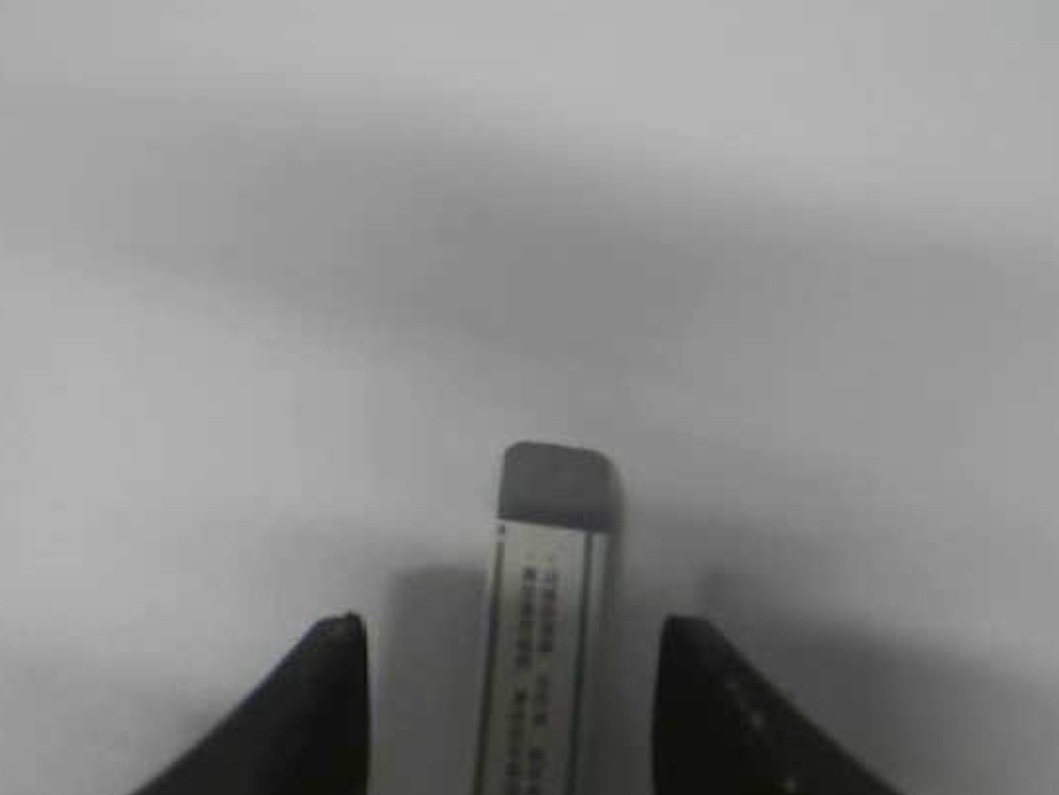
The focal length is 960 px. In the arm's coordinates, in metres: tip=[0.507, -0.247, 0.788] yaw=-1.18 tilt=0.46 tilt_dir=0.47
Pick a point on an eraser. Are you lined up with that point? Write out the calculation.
Eraser: pixel (539, 678)
Spot straight below the gripper: (508, 674)
Error right in the picture ≈ 0.004 m
Error up in the picture ≈ -0.001 m
Picture right, in the arm's axes = (cos(yaw), sin(yaw)) = (cos(-1.18), sin(-1.18)) = (0.381, -0.925)
Picture up, in the arm's axes = (-sin(yaw), cos(yaw)) = (0.925, 0.381)
Move = error right * picture right + error up * picture up = 0.004 * (0.381, -0.925) + (-0.001) * (0.925, 0.381) = (0.001, -0.004) m
Target = tip + move = (0.507, -0.247) + (0.001, -0.004) = (0.508, -0.251) m
Distance to move = sqrt(0.001^2 + (-0.004)^2) = 0.004 m
Lined up (within 0.02 m)? 0.004 < 0.02, so yes
